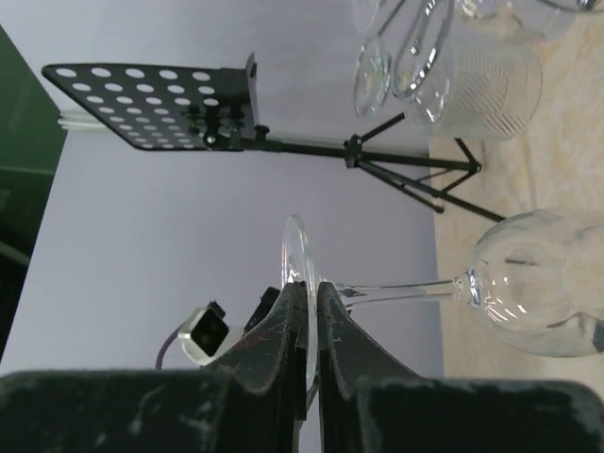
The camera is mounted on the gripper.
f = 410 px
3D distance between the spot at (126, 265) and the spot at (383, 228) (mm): 619
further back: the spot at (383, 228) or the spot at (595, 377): spot at (383, 228)
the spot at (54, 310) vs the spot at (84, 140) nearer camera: spot at (54, 310)
